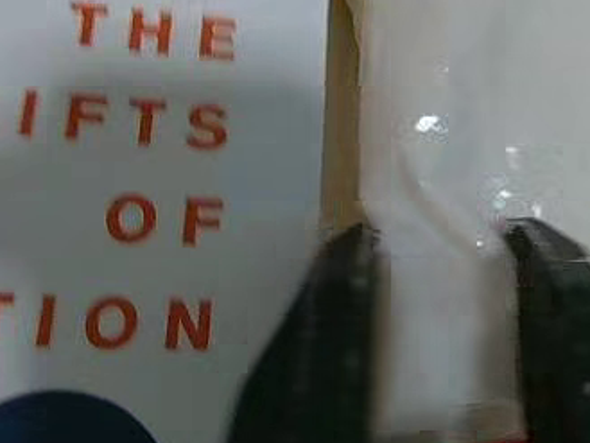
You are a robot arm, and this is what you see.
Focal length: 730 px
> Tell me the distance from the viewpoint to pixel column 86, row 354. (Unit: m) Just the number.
0.111
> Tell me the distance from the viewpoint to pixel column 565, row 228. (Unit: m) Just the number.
0.116
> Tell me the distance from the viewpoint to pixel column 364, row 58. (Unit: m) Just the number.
0.117
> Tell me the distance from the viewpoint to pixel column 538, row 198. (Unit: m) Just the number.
0.116
